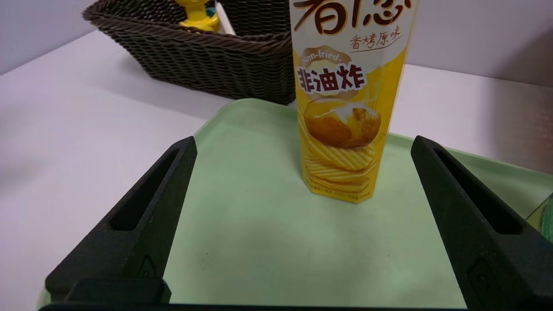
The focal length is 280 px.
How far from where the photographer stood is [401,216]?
0.225 m

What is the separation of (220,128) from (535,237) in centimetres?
28.6

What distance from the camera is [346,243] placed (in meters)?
0.213

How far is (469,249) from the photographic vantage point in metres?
0.079

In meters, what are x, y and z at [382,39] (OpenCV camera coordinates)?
(0.048, -0.054, 0.129)

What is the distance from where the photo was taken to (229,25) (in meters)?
0.382

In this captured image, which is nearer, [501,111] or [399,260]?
[399,260]

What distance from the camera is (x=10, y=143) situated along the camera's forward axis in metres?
0.335

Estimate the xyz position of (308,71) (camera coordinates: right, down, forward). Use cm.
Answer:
(1.7, -4.9, 15.9)

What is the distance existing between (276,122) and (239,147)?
0.173 ft

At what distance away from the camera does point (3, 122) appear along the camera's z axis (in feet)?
1.206

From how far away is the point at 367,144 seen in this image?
18.2 cm

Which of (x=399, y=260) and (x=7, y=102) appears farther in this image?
(x=7, y=102)

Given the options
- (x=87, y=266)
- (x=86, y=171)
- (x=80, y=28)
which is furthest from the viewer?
(x=80, y=28)

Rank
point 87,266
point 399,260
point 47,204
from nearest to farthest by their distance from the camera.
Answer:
point 87,266 → point 399,260 → point 47,204

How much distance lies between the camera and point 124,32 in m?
0.314

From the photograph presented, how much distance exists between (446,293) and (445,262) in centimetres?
2.1

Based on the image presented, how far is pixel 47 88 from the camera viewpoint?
16.67 inches

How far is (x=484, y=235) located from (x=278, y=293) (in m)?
0.151

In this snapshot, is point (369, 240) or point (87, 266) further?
point (369, 240)

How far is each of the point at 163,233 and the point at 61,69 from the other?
53.1 cm

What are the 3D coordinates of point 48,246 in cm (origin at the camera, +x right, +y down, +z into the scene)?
(-19.4, 7.5, 23.4)

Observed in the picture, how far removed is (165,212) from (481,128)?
0.323 m
